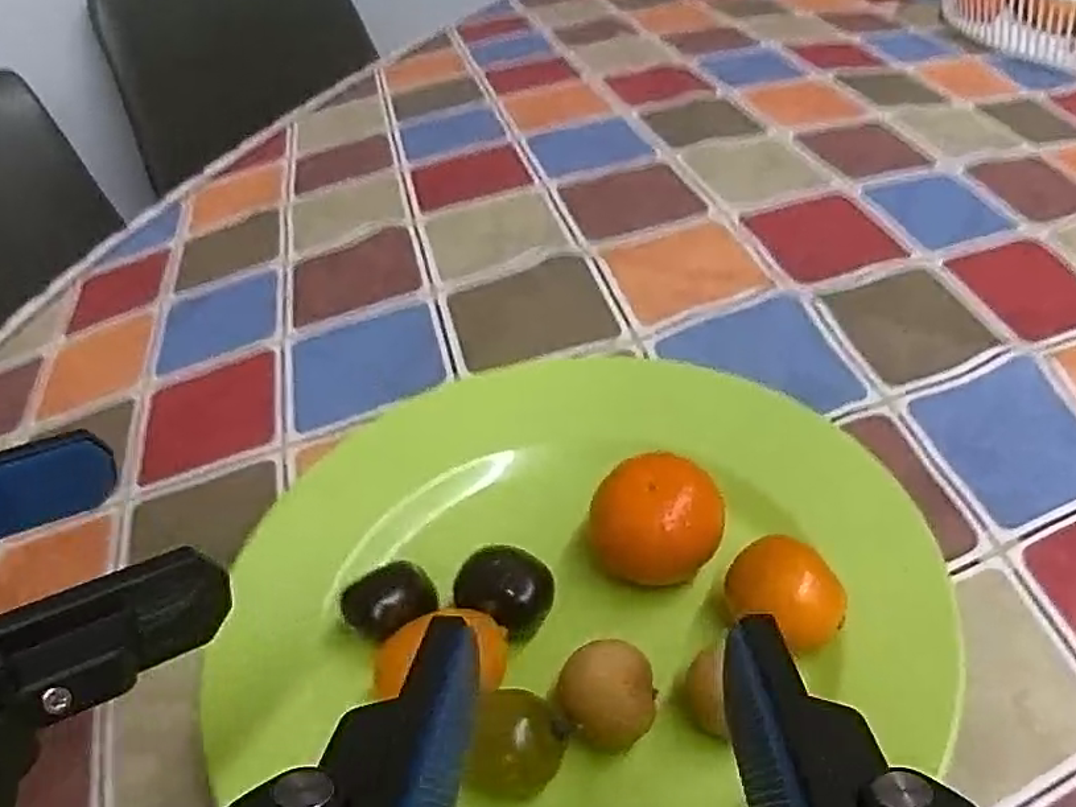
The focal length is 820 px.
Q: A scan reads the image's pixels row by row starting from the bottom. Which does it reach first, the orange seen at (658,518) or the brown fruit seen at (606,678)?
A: the brown fruit
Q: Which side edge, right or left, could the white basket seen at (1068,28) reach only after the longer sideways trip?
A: left
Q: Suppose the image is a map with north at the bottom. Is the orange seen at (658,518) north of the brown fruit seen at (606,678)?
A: no
